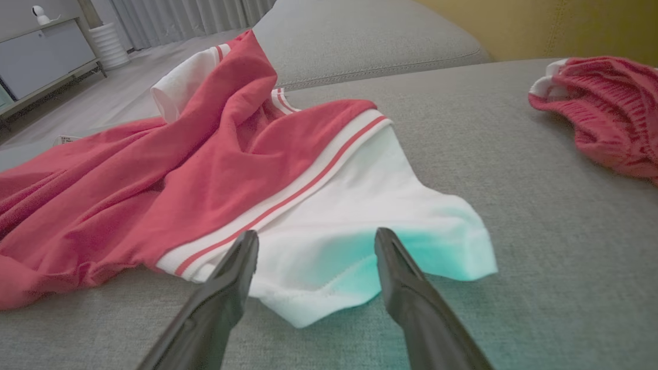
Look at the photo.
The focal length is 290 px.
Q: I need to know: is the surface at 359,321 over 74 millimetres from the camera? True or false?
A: True.
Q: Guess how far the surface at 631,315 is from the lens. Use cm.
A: 10.9 centimetres.
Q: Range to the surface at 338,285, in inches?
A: 4.9 inches.
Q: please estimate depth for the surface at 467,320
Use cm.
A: 11.4 centimetres.
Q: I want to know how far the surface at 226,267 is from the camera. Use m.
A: 0.085 metres.
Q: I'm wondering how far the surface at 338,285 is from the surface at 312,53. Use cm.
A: 52.7 centimetres.
